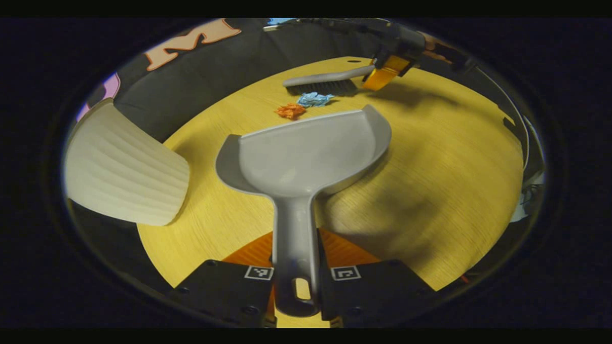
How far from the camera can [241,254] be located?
0.089 meters

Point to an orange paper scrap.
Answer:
(290, 111)

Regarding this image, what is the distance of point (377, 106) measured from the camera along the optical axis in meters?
0.270

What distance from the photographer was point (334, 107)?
29.4cm

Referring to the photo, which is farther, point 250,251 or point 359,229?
point 359,229

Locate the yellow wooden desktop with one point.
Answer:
[450,158]

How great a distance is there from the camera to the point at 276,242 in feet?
0.339

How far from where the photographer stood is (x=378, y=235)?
5.66 inches

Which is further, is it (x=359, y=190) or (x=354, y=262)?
(x=359, y=190)

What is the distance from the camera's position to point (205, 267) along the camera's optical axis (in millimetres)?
60

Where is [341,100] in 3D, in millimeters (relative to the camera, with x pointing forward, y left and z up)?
(305, -75, 173)

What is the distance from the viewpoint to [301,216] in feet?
0.428

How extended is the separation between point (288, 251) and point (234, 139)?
22.1 centimetres

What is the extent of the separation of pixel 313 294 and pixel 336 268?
24 millimetres

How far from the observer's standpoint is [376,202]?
16.6cm

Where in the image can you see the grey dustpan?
(307, 156)

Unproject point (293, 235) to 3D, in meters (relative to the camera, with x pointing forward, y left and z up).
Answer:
(0.116, 0.010, -0.056)

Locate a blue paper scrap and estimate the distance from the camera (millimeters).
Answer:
(314, 98), 302 millimeters

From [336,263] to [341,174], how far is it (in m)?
0.124

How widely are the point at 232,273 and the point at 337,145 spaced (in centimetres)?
20.0

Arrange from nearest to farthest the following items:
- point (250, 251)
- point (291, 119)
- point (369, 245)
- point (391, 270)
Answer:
point (391, 270), point (250, 251), point (369, 245), point (291, 119)
